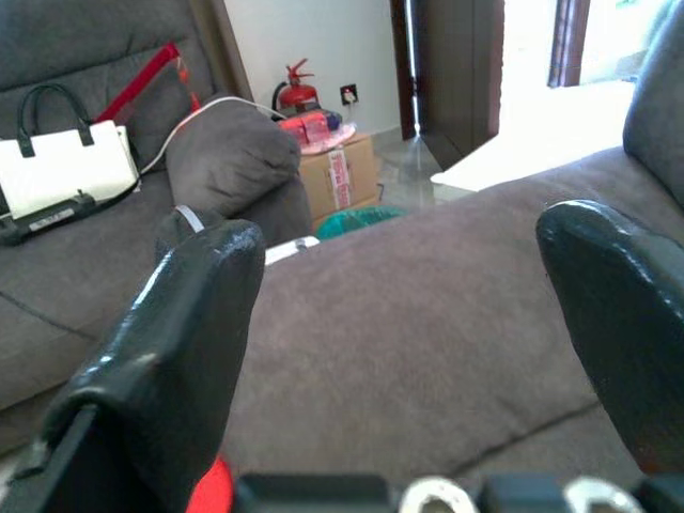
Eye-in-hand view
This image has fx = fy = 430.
Q1. depth of the spot at pixel (681, 94)
Answer in centimetres. Just the number.
A1. 48.9

Q2. The spot at pixel (445, 253) is how far from the camera? Answer in centimetres. Just the number.
A2. 45.0

Q3. Depth estimate for the spot at pixel (82, 243), please. Answer in centimetres. Just the number.
A3. 88.7

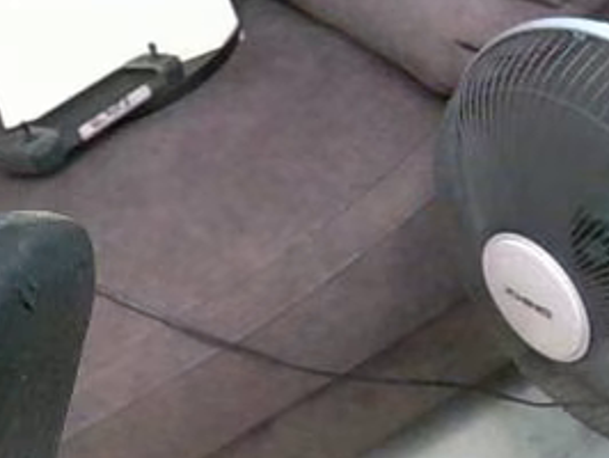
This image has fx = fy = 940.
Q4. depth of the spot at pixel (159, 17)
Answer in centimetres. Just the number.
A4. 99.3

Q5. The spot at pixel (3, 280) is how far from the camera? Answer in centimetres. Just the number.
A5. 7.8

Q6. Depth estimate for the spot at pixel (591, 266), please. Answer in centimetres. Just the number.
A6. 60.1

